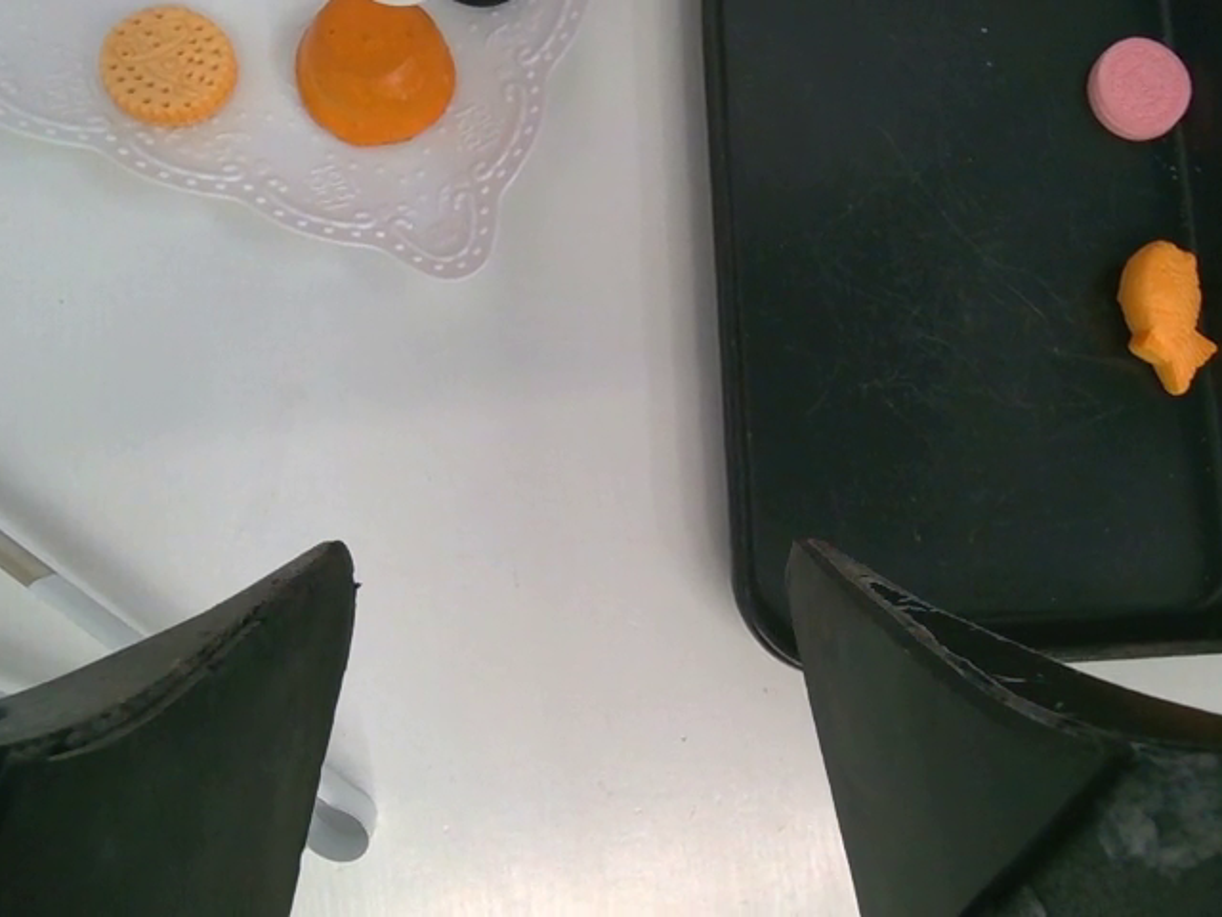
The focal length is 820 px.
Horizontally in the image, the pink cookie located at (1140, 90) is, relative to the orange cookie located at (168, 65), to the right.
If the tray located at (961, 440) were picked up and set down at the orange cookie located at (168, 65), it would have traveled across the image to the left.
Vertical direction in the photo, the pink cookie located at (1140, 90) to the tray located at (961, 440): down.
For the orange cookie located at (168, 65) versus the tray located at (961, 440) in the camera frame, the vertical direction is up.
